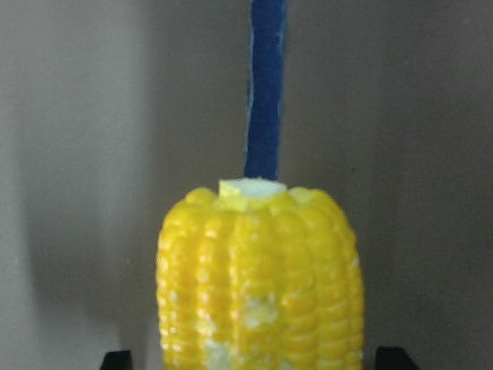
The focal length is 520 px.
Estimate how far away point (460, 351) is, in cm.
16.5
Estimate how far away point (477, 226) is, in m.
0.158
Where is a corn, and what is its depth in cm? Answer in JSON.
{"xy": [260, 293], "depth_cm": 10.9}
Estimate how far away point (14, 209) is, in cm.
15.8
